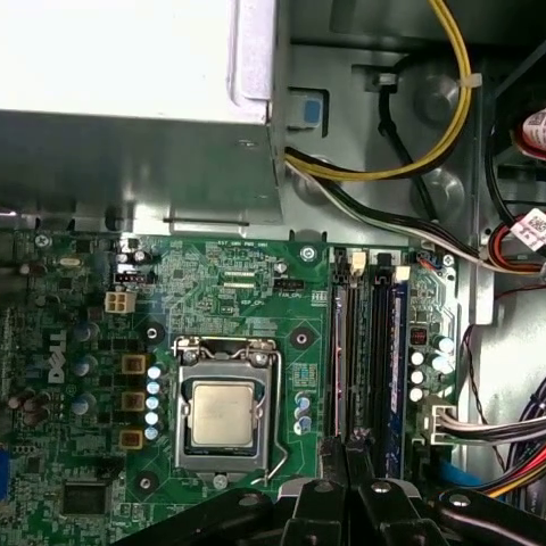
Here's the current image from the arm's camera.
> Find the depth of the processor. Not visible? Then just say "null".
0.222 m
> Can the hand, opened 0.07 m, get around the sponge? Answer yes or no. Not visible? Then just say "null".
null
